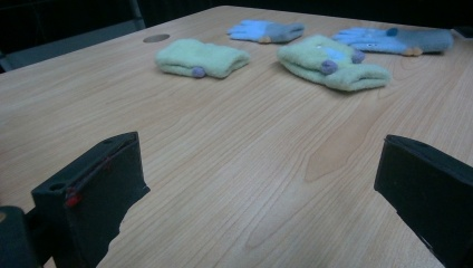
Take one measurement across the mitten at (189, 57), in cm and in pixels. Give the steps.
Real size ≈ 10.9 cm
Edge pixels: (158, 52), (242, 66)
Size in the image = sqrt((242 - 158)^2 + (66 - 52)^2) = 85 px
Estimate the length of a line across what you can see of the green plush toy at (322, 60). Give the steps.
Real size ≈ 11.2 cm
Edge pixels: (286, 46), (384, 85)
Size in the image = sqrt((384 - 286)^2 + (85 - 46)^2) = 105 px
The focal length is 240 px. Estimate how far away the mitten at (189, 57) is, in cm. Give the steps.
Depth = focal length * real size / size in the image = 240 * 10.9 / 85 = 30.8 cm
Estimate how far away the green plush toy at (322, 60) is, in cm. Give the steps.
Depth = focal length * real size / size in the image = 240 * 11.2 / 105 = 25.6 cm
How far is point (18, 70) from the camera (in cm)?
38.6
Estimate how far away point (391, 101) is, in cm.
22.4
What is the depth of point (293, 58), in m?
0.270
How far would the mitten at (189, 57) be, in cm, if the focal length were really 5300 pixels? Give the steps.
Depth = focal length * real size / size in the image = 5300 * 10.9 / 85 = 679.6 cm
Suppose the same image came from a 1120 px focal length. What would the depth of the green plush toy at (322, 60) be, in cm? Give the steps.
Depth = focal length * real size / size in the image = 1120 * 11.2 / 105 = 119.5 cm
